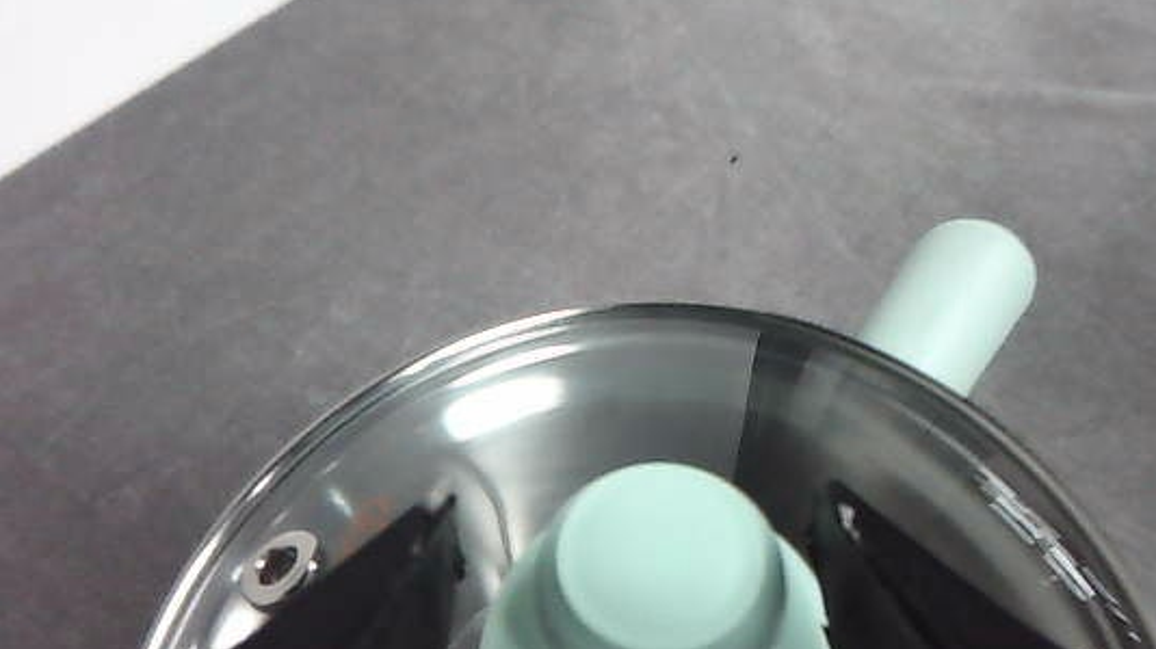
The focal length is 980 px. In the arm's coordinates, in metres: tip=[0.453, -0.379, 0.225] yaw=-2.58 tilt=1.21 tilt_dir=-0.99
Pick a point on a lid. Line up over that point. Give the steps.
Lid: at (527, 409)
Going straight down, the gripper lands at: (645, 519)
Offset right in the picture ≈ -0.027 m
Offset up in the picture ≈ 0.062 m
Picture right, in the arm's axes = (cos(yaw), sin(yaw)) = (cos(-2.58), sin(-2.58)) = (-0.846, -0.533)
Picture up, in the arm's axes = (-sin(yaw), cos(yaw)) = (0.533, -0.846)
Move = offset right × picture right + offset up × picture up = -0.027 × (-0.846, -0.533) + 0.062 × (0.533, -0.846) = (0.056, -0.038) m
Target = tip + move = (0.453, -0.379) + (0.056, -0.038) = (0.509, -0.417) m
Length of the move = √(0.056² + (-0.038)²) = 0.068 m
Lined up already (within 0.02 m)? 0.068 ≥ 0.02, so no
